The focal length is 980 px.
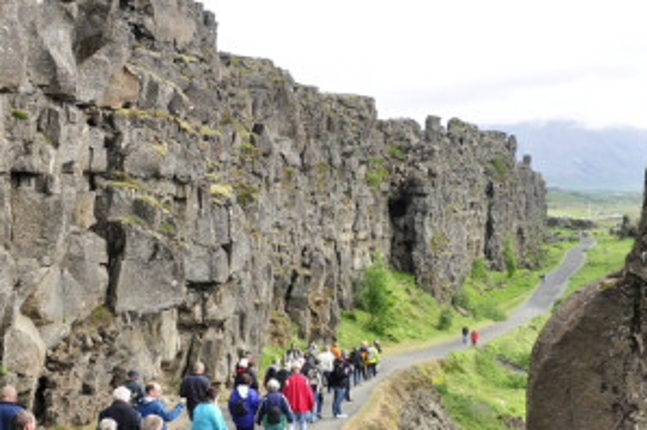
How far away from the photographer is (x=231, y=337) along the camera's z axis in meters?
44.3

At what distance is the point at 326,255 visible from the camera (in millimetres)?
70657

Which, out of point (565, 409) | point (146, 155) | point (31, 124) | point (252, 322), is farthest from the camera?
point (252, 322)

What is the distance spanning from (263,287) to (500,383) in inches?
811

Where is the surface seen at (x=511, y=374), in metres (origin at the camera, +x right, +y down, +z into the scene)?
(13.12, 11.17, 67.03)

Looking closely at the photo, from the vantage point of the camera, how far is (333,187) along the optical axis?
241 feet

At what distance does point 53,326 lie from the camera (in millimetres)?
31378

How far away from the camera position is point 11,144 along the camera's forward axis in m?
29.6

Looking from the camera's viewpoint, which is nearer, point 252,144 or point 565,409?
point 565,409

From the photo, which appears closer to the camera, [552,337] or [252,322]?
[552,337]

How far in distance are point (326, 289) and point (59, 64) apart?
38.3 metres

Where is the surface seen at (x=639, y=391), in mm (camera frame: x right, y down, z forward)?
(3526, 1972, 10505)

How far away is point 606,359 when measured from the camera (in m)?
11.0

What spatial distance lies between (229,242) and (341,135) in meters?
34.8

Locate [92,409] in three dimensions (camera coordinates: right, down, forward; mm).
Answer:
(-7428, 6330, 32513)

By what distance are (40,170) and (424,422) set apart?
76.7ft

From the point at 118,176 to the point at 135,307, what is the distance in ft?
15.7

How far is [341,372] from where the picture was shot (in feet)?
128

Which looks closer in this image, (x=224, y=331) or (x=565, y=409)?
(x=565, y=409)

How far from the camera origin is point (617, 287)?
36.0 feet

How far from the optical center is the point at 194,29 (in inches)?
1996

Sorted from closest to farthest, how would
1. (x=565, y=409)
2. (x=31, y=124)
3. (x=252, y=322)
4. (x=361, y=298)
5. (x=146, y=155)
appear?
(x=565, y=409)
(x=31, y=124)
(x=146, y=155)
(x=252, y=322)
(x=361, y=298)

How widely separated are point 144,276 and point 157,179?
4.18 metres
